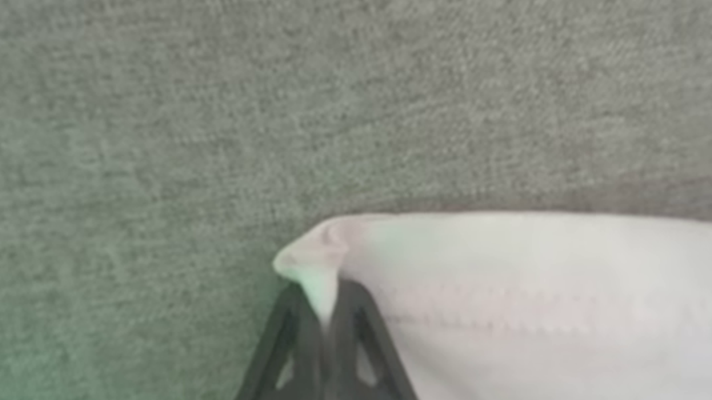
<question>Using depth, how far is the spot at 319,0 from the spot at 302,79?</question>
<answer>12 mm</answer>
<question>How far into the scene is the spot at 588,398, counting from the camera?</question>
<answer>100 mm</answer>
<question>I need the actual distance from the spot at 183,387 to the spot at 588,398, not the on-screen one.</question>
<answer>61 mm</answer>
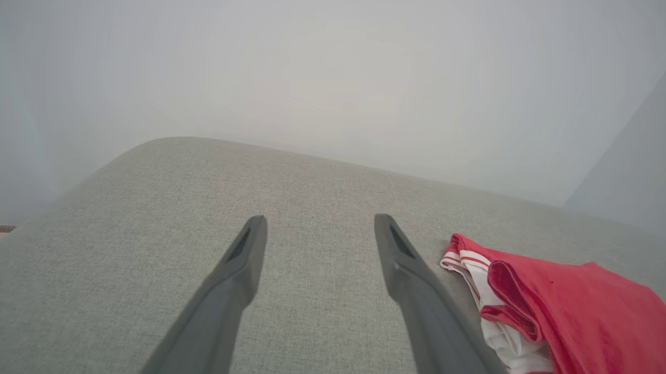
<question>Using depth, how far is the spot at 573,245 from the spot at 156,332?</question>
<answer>478 mm</answer>
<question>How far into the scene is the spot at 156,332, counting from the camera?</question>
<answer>188 mm</answer>
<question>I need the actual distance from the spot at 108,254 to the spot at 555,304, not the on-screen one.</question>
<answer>364 mm</answer>
